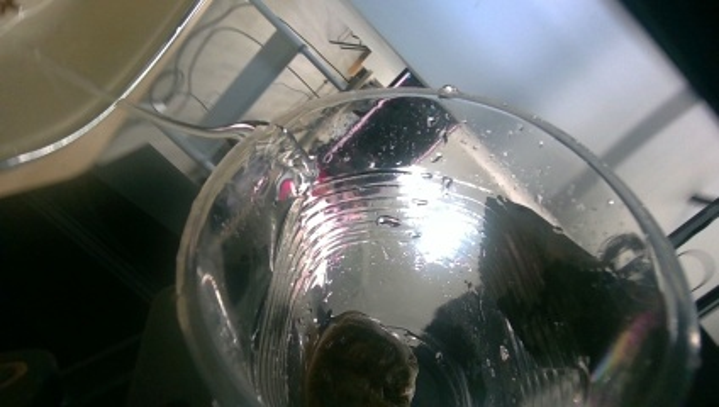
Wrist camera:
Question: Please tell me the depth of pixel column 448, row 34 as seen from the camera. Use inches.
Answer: about 57.2 inches

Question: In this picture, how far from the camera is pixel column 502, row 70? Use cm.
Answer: about 142.6 centimetres

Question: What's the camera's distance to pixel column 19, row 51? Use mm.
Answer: about 109 millimetres

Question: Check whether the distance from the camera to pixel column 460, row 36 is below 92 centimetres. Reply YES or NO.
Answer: NO

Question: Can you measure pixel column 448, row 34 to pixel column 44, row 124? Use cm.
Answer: about 155.2 centimetres

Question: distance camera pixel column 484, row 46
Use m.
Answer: about 1.429 metres

